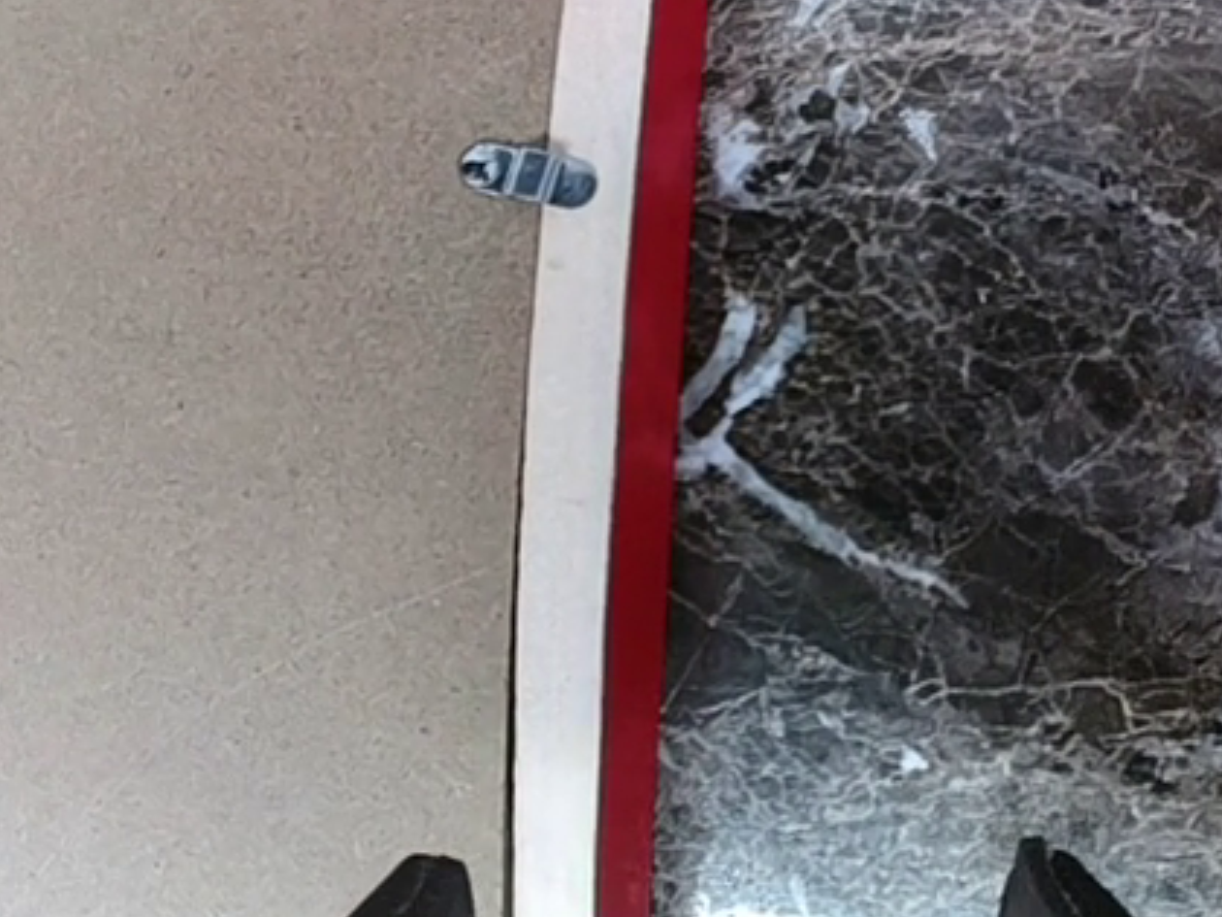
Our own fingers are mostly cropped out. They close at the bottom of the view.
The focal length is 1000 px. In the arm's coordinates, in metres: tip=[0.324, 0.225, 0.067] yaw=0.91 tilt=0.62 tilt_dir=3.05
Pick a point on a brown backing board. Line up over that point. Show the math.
Brown backing board: at (181, 310)
Where the gripper would land: (868, 760)
Gap right in the image ~ -0.109 m
Gap up in the image ~ 0.072 m
Image right, in the arm's axes = (cos(yaw), sin(yaw)) = (cos(0.91), sin(0.91)) = (0.614, 0.790)
Image up, in the arm's axes = (-sin(yaw), cos(yaw)) = (-0.790, 0.614)
Move = gap right * image right + gap up * image up = -0.109 * (0.614, 0.790) + 0.072 * (-0.790, 0.614) = (-0.124, -0.042) m
Goal = tip + move = (0.324, 0.225) + (-0.124, -0.042) = (0.200, 0.183) m
Length of the move = sqrt((-0.124)**2 + (-0.042)**2) = 0.131 m
Lined up to begin with (within 0.02 m)? 0.131 >= 0.02, so no
